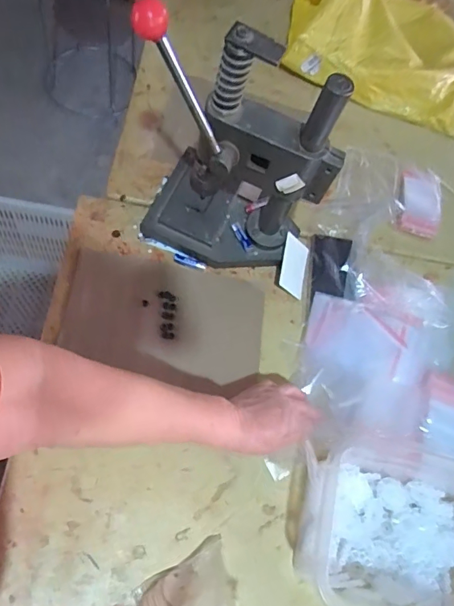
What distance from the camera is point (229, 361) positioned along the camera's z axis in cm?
65.4

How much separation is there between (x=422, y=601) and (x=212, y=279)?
0.496 m

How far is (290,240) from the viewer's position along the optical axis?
716 millimetres

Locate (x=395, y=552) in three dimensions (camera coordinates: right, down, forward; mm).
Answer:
(211, 314, 562)

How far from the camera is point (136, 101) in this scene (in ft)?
2.808

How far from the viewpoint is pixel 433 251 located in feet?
2.648

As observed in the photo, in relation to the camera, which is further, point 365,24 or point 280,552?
point 365,24

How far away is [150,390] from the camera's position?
38.5cm

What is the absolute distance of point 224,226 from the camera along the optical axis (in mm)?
711

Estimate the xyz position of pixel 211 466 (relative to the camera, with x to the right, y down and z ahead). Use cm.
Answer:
(-2.0, 21.3, 58.1)

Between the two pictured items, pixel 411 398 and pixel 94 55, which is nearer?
pixel 411 398

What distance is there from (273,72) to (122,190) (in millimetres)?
403

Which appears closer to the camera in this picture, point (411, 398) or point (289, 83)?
point (411, 398)

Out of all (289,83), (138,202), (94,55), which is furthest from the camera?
(94,55)

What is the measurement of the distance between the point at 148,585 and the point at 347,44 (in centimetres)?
93.8

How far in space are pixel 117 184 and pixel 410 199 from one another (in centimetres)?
49.8

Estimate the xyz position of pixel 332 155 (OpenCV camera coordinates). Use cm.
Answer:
(12.4, -17.2, 55.9)

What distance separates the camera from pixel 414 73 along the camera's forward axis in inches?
35.16

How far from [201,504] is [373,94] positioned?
0.794m

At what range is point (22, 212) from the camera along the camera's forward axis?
121.7 centimetres

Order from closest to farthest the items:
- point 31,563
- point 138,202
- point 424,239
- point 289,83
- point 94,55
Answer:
point 31,563 → point 138,202 → point 424,239 → point 289,83 → point 94,55

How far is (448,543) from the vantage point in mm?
564

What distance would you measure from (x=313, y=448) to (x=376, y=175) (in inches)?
19.82
